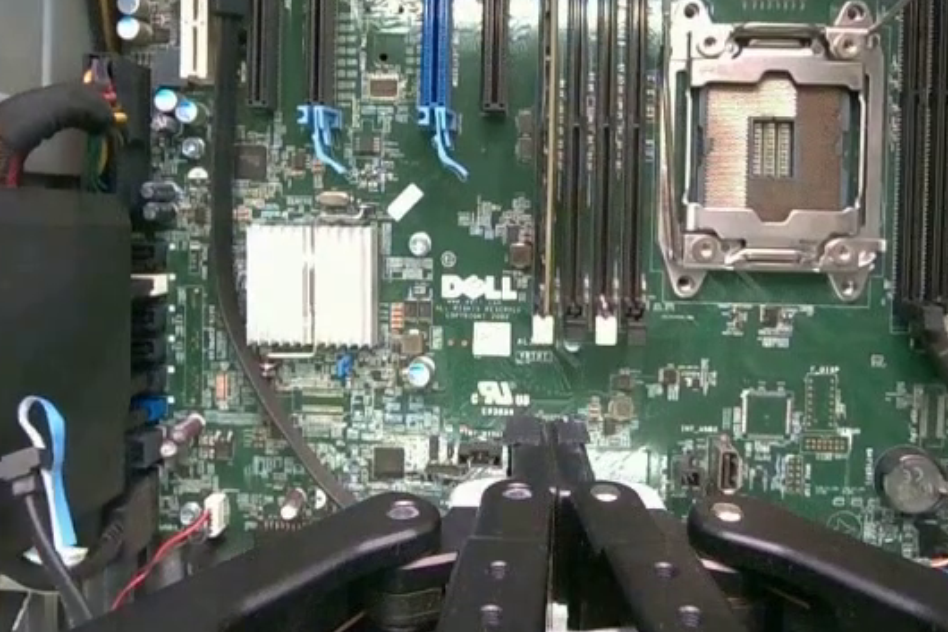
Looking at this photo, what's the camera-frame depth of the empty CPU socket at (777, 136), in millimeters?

243 millimeters

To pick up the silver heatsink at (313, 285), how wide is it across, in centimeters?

4.6 centimeters

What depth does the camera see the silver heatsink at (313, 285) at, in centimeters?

24.5 centimeters

